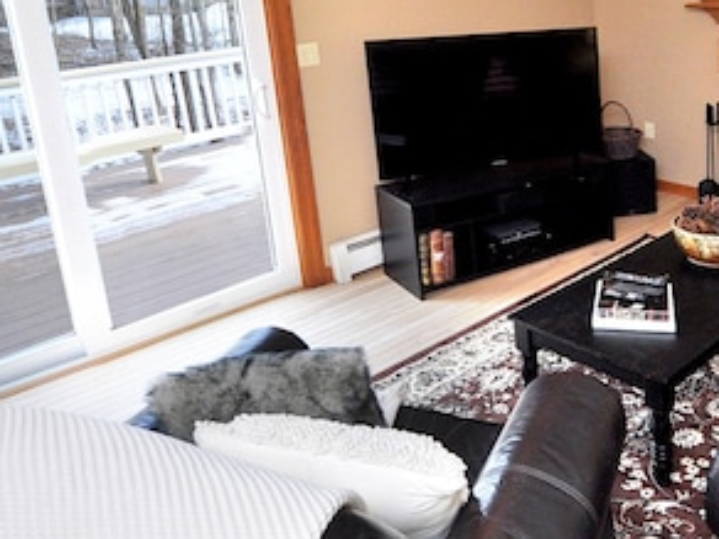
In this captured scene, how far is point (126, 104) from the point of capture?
211 inches

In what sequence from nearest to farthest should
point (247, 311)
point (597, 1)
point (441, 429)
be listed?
point (441, 429) → point (247, 311) → point (597, 1)

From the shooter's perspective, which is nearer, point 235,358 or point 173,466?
point 173,466

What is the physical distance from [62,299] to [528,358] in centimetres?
256

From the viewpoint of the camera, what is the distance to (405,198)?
12.3 ft

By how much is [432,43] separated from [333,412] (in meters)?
2.65

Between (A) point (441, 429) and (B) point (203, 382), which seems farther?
(A) point (441, 429)

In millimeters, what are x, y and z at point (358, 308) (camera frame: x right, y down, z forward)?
(18, 178, 3757)

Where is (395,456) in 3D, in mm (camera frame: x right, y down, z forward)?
(66, 294, 1265)

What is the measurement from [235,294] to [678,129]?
288cm

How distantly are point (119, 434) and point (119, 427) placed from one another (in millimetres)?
32

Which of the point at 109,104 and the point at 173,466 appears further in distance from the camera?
the point at 109,104

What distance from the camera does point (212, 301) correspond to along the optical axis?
3.86 m

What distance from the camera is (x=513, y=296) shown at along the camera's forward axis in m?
3.63

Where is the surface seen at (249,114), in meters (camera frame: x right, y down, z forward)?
(-0.49, -0.75, 3.74)

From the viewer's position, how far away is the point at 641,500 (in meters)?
2.15

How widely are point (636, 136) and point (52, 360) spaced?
10.8ft

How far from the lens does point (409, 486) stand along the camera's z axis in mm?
1225

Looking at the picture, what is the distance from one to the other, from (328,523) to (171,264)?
143 inches

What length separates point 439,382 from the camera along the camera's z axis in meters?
2.96

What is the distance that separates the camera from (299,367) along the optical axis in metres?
1.59

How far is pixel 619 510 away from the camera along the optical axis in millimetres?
2132

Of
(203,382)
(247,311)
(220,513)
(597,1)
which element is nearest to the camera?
(220,513)
